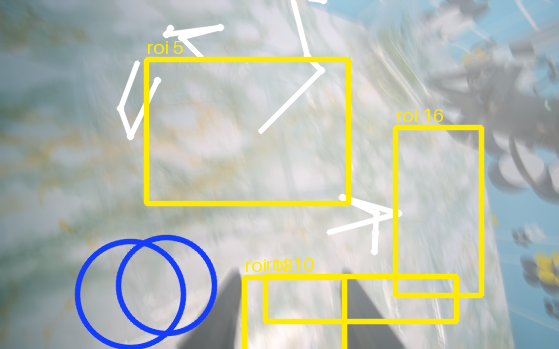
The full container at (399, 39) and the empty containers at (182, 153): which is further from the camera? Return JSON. {"result": "full container"}
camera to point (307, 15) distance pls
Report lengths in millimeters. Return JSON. {"result_mm": 308}
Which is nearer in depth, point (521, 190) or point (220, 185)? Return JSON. {"result": "point (220, 185)"}
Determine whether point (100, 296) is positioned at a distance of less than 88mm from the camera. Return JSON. {"result": false}
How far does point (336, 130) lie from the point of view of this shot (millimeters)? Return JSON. {"result_mm": 313}
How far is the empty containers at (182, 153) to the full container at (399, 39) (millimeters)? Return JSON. {"result_mm": 370}
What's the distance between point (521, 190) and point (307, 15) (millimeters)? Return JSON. {"result_mm": 653}
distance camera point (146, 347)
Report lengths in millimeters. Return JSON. {"result_mm": 190}
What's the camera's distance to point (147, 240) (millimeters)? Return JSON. {"result_mm": 196}
